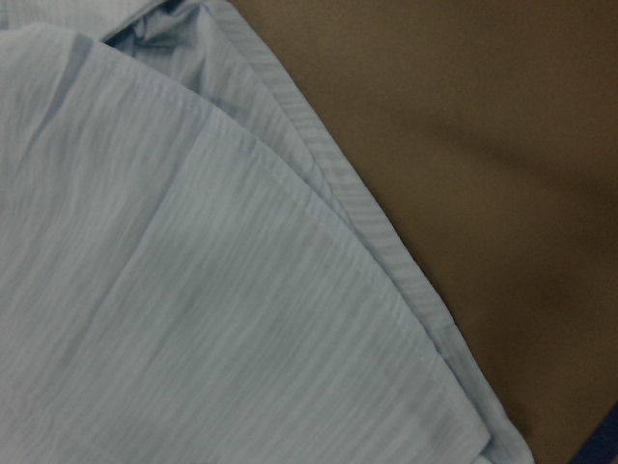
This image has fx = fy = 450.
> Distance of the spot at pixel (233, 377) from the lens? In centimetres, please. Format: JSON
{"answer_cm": 18.0}
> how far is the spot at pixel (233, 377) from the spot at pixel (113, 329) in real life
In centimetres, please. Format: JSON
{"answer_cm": 5.9}
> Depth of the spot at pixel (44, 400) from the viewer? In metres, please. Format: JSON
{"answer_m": 0.209}
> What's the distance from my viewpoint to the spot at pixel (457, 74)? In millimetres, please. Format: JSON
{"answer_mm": 152}
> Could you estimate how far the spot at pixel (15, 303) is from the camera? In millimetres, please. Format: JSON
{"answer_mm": 211}
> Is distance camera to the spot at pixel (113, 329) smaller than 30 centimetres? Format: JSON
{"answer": true}
